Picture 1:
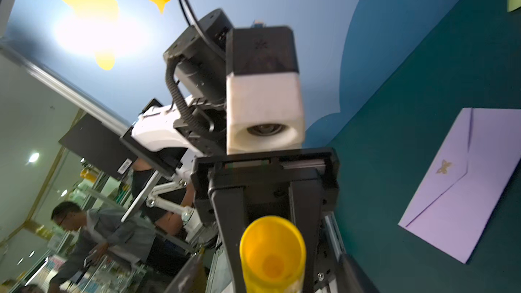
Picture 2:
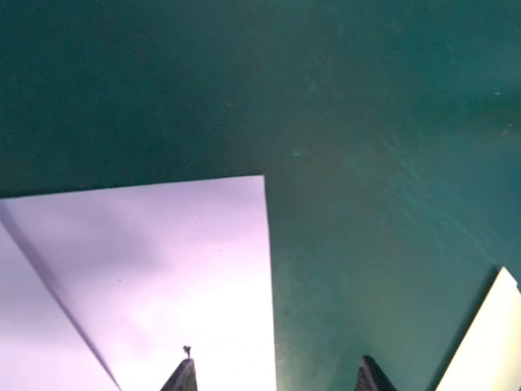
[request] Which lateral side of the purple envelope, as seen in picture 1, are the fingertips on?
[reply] Left.
